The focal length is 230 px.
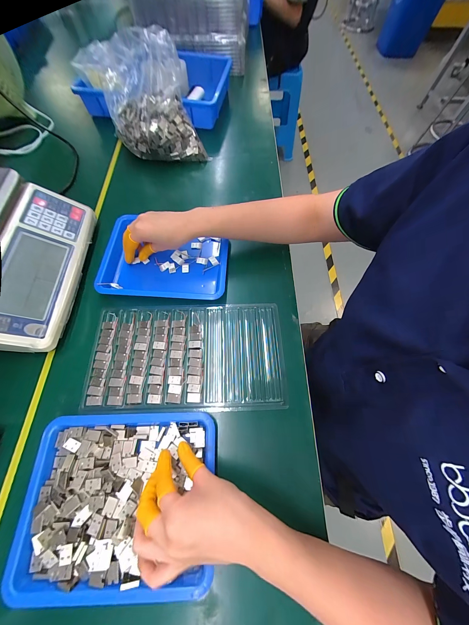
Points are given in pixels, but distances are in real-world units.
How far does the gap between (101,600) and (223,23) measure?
1.170m

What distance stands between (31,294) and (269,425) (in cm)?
39.6

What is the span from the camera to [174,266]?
1.360ft

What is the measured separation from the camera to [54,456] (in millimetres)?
288

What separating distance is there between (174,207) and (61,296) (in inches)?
16.32

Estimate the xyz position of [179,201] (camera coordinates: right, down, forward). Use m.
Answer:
(-0.154, -0.311, 0.632)

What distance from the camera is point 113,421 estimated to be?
29.7 centimetres

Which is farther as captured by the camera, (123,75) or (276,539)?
(123,75)

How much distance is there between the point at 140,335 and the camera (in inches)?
14.13

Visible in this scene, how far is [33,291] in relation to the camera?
337 mm

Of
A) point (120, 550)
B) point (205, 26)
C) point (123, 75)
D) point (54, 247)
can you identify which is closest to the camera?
point (120, 550)

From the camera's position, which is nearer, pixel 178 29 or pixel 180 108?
pixel 180 108

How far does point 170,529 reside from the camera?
7.74 inches

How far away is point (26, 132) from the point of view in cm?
57.6

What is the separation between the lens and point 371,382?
8.56 inches

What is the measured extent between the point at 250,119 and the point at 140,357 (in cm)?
68.5

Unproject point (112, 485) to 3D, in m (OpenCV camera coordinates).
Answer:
(-0.147, 0.209, 0.273)

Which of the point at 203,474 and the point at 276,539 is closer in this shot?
the point at 276,539

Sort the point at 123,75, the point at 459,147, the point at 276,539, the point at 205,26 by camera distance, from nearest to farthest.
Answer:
the point at 459,147 < the point at 276,539 < the point at 123,75 < the point at 205,26

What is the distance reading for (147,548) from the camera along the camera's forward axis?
8.38 inches

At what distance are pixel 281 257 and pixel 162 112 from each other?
394mm

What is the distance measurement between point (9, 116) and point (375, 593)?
3.417 feet

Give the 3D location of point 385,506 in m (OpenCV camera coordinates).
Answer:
(0.142, 0.182, 0.212)
